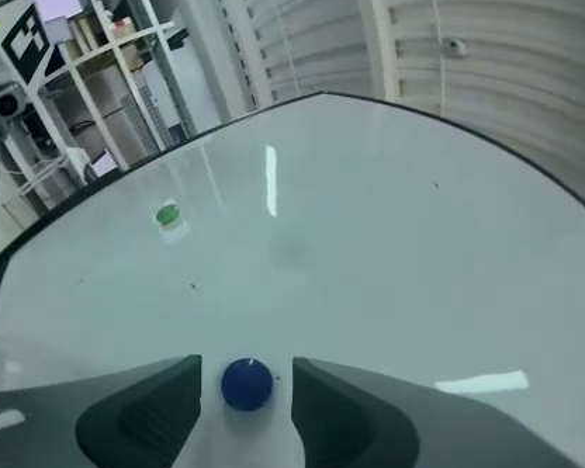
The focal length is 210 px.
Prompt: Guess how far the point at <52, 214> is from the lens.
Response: 262 mm

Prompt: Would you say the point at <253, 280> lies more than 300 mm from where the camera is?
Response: no

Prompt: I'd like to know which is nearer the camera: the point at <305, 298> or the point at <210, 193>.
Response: the point at <305, 298>

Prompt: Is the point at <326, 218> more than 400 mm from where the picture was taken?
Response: no

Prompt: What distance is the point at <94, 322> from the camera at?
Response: 125 mm

